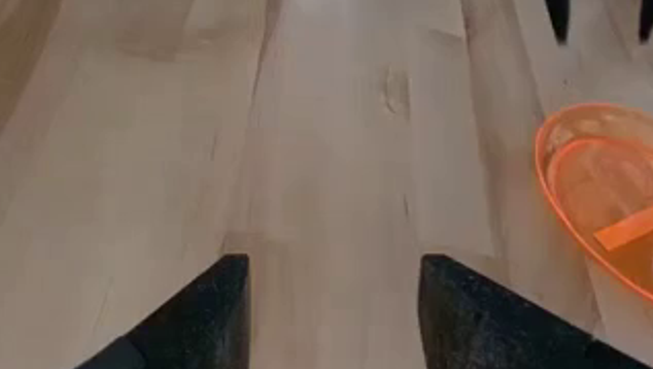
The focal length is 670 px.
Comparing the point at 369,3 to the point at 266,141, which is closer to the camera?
the point at 266,141

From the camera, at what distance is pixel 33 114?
311 mm

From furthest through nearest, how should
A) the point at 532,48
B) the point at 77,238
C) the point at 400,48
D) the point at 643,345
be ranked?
the point at 532,48, the point at 400,48, the point at 643,345, the point at 77,238

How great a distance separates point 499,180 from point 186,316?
0.318 meters

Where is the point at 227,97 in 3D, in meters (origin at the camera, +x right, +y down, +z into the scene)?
(-0.054, -0.047, 0.358)

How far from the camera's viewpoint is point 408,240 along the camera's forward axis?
329 mm

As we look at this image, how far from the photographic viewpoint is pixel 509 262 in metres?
0.338

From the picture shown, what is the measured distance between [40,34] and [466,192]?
0.803ft

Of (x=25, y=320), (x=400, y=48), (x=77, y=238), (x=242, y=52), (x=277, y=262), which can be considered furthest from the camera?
(x=400, y=48)

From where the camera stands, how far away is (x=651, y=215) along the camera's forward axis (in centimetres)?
39.2

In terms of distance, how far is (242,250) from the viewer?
0.968 ft

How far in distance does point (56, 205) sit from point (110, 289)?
48 millimetres

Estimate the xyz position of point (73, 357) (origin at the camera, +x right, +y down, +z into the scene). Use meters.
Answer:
(-0.094, 0.064, 0.241)

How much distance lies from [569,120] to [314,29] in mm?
169

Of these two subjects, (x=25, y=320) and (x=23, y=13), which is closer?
(x=25, y=320)

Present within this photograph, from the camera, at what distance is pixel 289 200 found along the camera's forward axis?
32.2 centimetres

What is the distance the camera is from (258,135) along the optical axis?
347mm

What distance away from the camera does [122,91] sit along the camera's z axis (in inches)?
13.32

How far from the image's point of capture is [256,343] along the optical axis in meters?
0.268

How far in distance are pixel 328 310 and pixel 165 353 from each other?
0.731ft

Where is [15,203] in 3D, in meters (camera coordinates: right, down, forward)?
(-0.133, 0.008, 0.276)

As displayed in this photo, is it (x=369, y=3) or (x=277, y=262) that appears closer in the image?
(x=277, y=262)

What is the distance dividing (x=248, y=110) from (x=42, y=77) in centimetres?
10.7
